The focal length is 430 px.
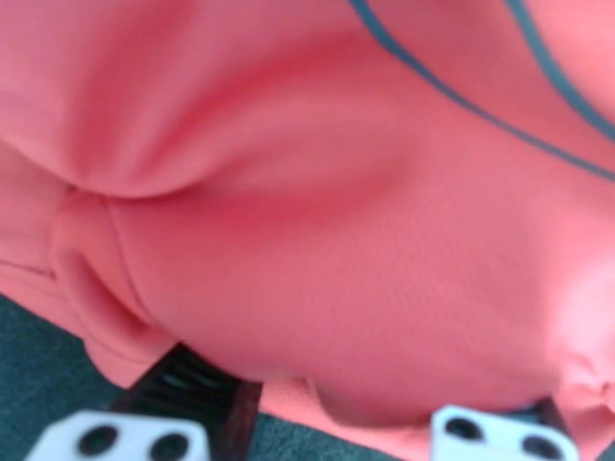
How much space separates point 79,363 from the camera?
0.12 m

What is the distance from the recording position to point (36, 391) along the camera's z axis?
0.424ft

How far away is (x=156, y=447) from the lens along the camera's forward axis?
7.1cm

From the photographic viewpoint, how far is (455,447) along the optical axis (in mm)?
73

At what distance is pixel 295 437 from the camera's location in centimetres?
13.1

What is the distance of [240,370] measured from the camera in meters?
0.10

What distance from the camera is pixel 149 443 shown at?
0.07 meters

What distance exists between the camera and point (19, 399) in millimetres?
130
